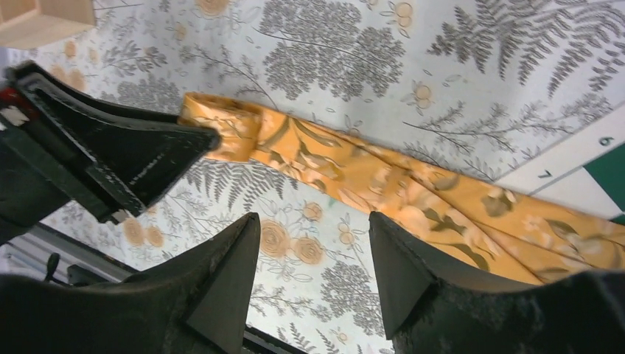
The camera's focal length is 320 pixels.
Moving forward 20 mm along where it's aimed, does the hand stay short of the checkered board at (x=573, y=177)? yes
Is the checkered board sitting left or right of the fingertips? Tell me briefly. Right, no doubt.
